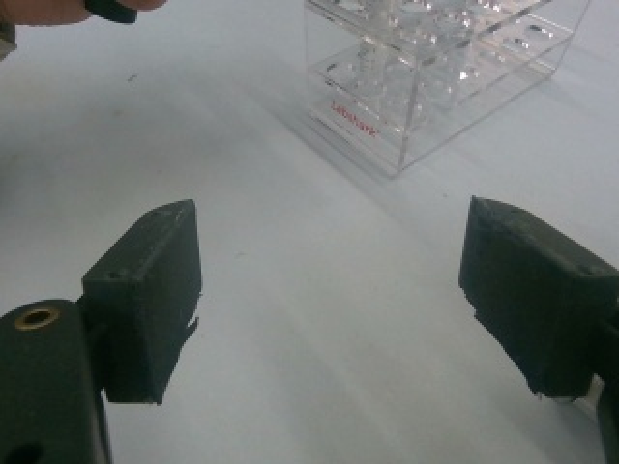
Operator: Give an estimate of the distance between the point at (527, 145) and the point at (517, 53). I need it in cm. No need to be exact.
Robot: 6 centimeters
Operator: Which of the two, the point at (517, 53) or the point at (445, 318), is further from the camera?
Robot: the point at (517, 53)
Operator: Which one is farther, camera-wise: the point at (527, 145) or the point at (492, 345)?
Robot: the point at (527, 145)
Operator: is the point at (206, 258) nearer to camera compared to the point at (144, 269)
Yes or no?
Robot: no
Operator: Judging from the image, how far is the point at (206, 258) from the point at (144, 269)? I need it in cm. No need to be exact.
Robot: 13 centimeters
